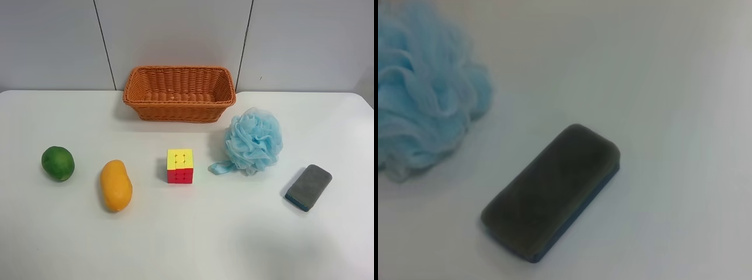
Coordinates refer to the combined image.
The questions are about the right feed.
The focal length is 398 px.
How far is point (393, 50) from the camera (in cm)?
26.4
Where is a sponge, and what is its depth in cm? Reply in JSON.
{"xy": [548, 191], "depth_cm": 27.9}
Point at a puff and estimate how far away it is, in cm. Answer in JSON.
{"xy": [406, 87], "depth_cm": 27.2}
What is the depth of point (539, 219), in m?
0.267
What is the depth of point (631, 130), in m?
0.328
